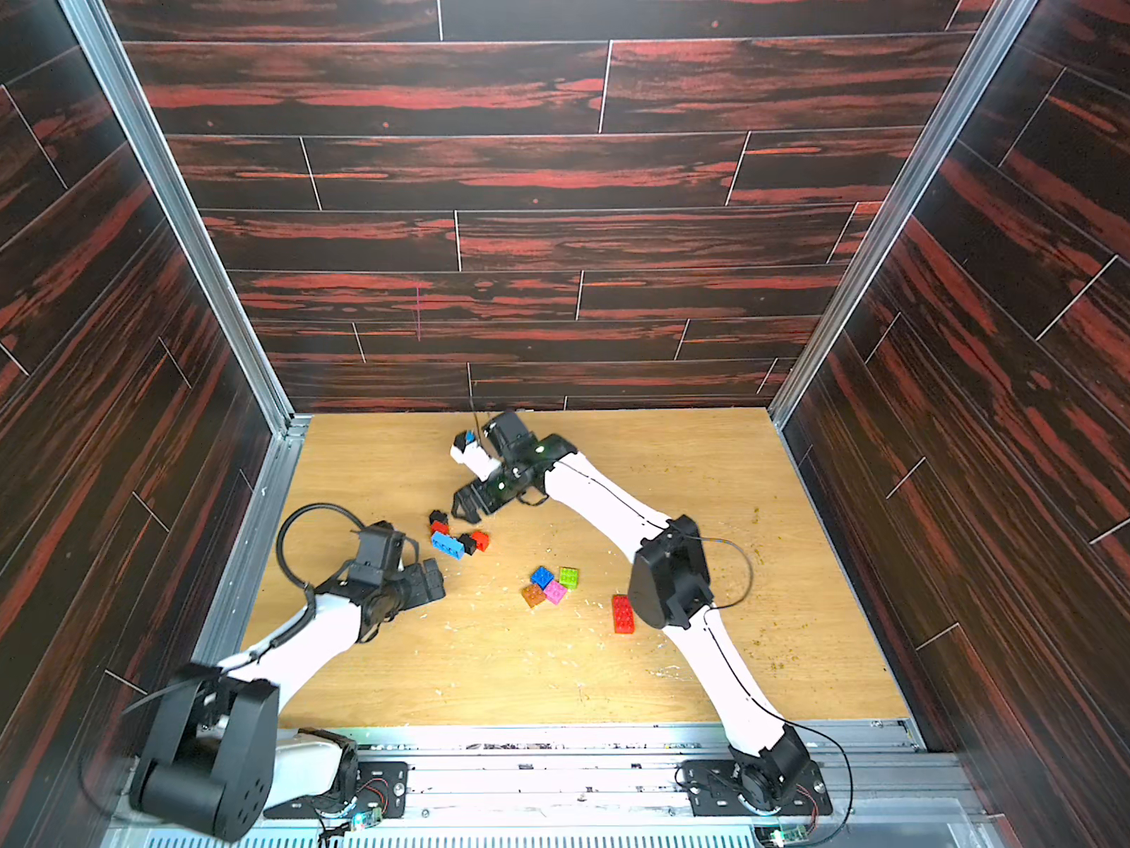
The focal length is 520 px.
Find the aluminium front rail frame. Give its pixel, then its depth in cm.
(621, 786), 76.4 cm
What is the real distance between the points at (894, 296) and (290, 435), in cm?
124.7
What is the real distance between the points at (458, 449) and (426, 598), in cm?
25.8
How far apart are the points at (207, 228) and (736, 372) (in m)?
1.09
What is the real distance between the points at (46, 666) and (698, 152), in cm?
113.2
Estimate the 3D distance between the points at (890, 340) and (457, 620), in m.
0.90
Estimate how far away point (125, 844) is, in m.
0.72
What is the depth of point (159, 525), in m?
0.83
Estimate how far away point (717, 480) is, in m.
1.12
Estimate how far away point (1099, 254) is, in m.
0.57
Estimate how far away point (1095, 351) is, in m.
0.58
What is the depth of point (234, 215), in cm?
88.4
